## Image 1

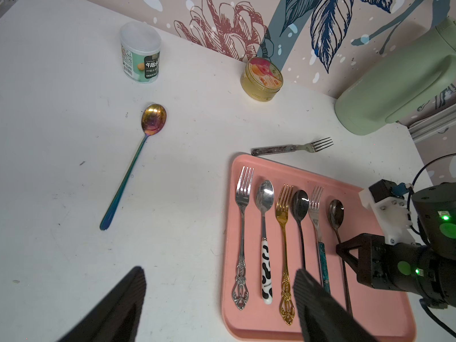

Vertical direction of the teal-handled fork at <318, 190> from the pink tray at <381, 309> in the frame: up
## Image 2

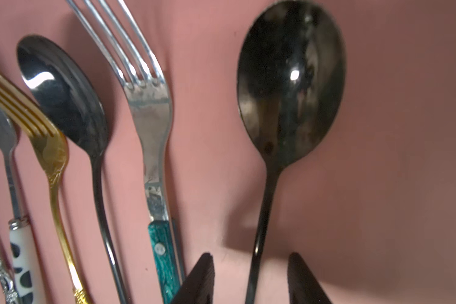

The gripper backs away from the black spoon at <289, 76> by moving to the left.
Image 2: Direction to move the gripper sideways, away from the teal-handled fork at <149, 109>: right.
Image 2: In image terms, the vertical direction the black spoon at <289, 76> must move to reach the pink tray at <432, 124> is down.
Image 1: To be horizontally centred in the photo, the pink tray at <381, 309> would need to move left.
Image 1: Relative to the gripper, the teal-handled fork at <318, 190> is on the right.
